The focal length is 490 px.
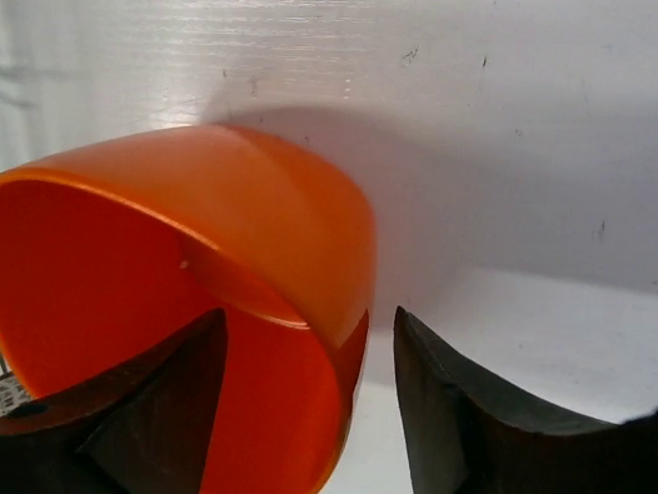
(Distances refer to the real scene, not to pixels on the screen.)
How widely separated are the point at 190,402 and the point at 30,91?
0.487 feet

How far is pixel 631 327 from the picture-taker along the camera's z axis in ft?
0.510

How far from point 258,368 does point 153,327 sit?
0.146 feet

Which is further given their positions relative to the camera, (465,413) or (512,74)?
(512,74)

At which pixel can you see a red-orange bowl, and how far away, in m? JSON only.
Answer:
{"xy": [103, 283], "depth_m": 0.175}

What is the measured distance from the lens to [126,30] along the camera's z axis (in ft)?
0.530

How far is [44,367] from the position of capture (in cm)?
16.0

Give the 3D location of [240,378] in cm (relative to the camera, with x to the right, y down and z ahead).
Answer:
(-3.4, 5.1, 18.9)

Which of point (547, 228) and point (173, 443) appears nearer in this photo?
point (173, 443)

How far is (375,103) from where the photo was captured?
0.147m

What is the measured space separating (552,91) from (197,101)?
0.110m

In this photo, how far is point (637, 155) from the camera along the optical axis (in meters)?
0.130

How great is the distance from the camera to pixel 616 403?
172 mm

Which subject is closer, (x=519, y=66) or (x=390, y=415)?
(x=519, y=66)

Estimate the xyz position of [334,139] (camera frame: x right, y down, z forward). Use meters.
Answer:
(0.002, -0.034, 0.157)

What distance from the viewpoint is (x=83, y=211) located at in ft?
0.501

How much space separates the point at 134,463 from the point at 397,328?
80mm

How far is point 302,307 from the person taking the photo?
0.096 meters
